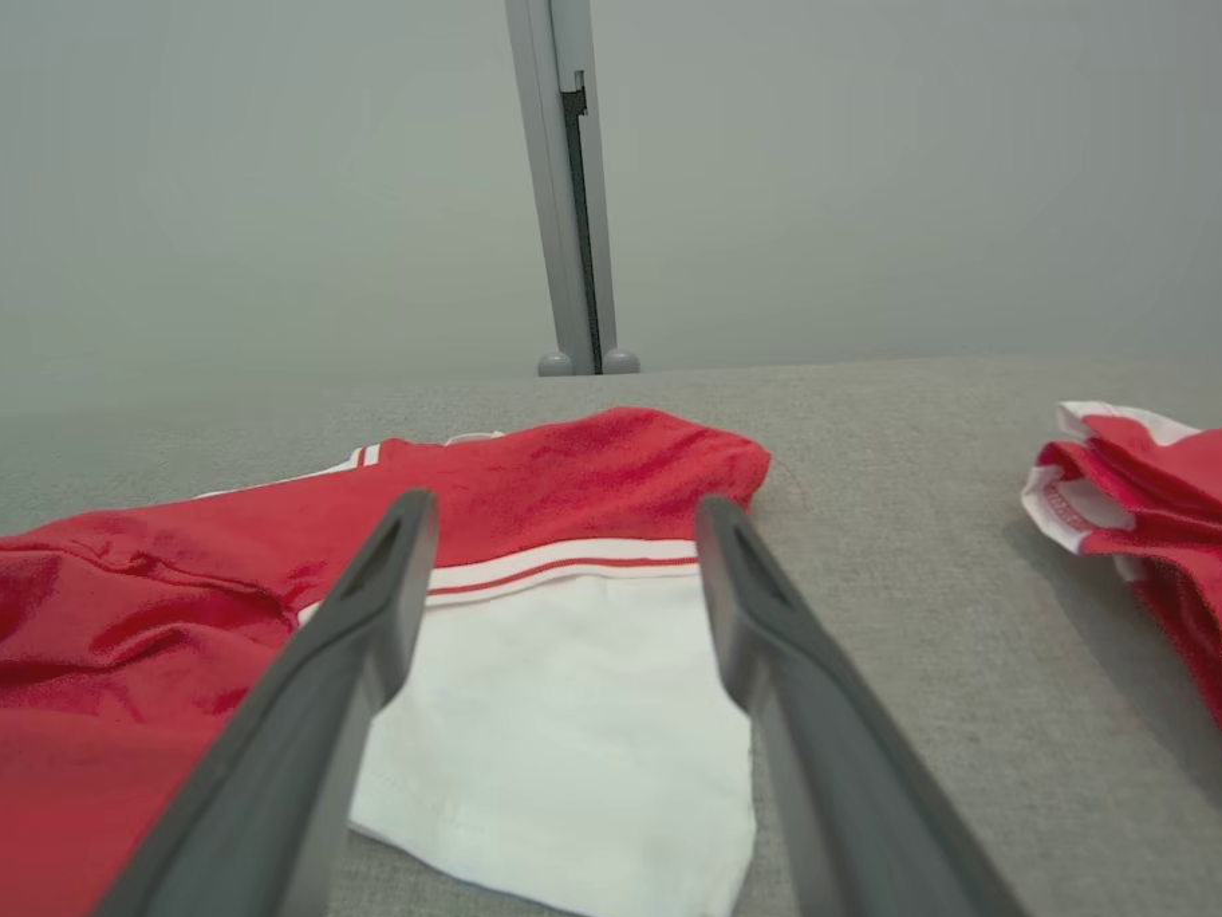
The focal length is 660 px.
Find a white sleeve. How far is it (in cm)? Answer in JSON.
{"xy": [576, 697], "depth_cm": 19.9}
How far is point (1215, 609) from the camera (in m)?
0.159
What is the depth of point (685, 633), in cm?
21.4
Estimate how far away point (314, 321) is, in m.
0.722
